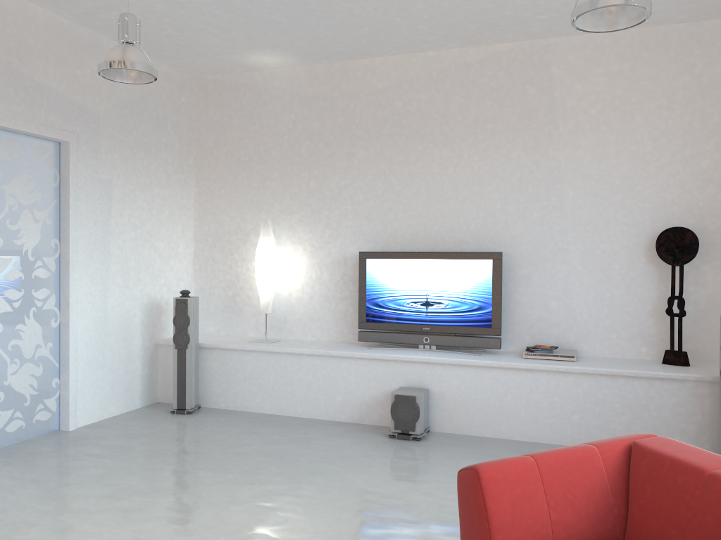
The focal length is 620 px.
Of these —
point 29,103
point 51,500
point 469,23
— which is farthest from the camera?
point 469,23

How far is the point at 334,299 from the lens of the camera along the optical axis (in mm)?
6393

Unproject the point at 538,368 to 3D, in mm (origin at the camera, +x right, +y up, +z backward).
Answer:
(1442, -796, -5063)

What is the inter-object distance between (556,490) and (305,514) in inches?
66.9

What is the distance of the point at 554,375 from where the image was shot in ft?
16.6

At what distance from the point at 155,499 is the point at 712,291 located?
4.57 metres

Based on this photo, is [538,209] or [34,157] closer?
[34,157]

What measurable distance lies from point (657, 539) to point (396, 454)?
2.61 meters

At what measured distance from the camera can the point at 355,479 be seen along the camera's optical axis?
421cm

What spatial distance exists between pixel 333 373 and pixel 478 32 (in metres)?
3.32

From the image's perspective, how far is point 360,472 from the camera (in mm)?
4350

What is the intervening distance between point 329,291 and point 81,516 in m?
3.33

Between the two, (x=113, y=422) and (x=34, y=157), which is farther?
(x=113, y=422)

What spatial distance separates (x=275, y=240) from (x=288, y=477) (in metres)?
2.96

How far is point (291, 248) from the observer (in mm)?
6555

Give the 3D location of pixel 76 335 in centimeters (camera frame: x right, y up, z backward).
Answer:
(-245, -57, -539)

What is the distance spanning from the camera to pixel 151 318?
633 cm

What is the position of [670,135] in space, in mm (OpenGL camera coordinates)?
(2628, 1142, -5290)

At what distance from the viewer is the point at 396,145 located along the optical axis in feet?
20.1

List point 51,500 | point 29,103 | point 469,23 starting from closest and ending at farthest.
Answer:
1. point 51,500
2. point 29,103
3. point 469,23

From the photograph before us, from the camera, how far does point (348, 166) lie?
632cm

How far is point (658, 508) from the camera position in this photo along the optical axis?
2363 millimetres

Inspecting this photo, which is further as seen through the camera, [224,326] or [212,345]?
[224,326]
